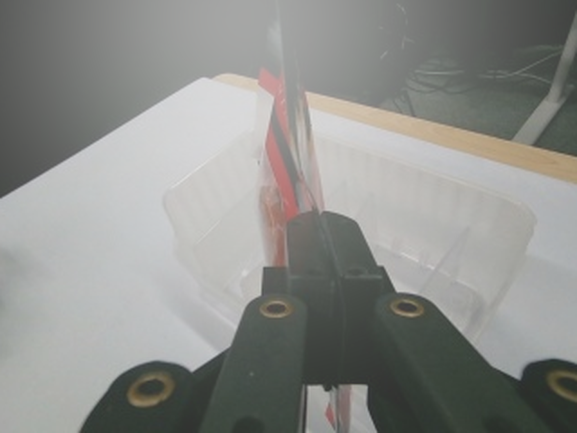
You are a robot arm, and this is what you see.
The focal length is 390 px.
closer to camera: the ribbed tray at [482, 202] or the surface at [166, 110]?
the ribbed tray at [482, 202]
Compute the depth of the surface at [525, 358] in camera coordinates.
26.5 centimeters
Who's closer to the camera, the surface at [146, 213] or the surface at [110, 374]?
the surface at [110, 374]
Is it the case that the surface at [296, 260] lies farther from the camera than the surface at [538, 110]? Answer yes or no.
no
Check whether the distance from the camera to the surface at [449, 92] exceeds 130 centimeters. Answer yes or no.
yes
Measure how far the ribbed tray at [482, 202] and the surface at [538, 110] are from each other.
168.0 centimeters
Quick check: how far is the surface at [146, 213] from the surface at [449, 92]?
179.5 centimeters
